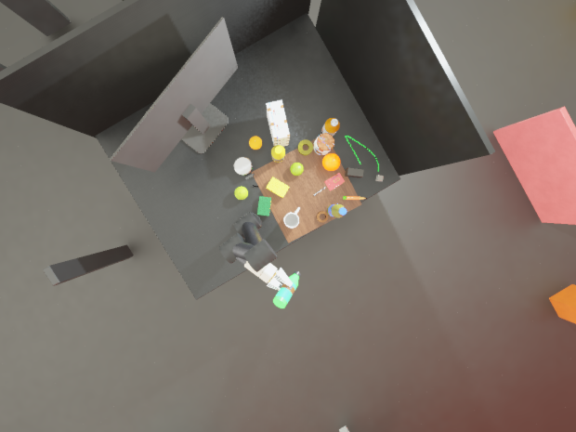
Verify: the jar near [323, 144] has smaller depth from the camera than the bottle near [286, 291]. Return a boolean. False
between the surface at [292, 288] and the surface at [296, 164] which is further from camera surface at [296, 164]
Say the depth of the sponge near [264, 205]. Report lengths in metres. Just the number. 1.5
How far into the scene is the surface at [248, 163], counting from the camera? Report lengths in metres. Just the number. 1.5
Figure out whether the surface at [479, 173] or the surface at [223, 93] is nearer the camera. surface at [223, 93]
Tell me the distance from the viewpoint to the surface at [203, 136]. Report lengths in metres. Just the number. 1.5
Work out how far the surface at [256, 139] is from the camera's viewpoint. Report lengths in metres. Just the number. 1.4
